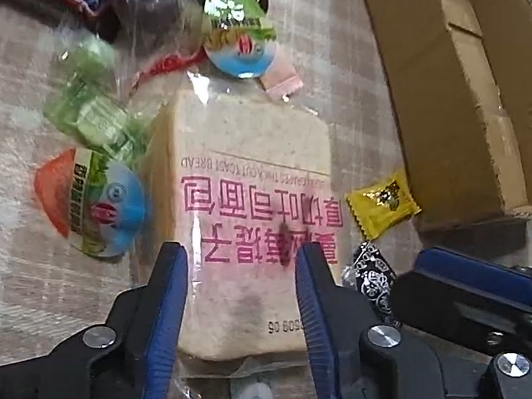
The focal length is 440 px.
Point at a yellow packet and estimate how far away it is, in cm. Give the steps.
Location: (381, 204)
Opposite edges: (374, 183), (393, 225)
Apparent span = √((393 - 374)² + (225 - 183)²) = 46 px
True span ≈ 2.6 cm
Distance = focal length · true span / apparent span = 440 · 2.6 / 46 = 24.9 cm
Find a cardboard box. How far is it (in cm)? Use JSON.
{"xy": [502, 105], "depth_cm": 33.9}
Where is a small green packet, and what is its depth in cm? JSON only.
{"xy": [251, 395], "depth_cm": 16.3}
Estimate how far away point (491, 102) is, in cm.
32.9
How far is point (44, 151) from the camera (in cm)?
16.2
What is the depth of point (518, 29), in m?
0.328
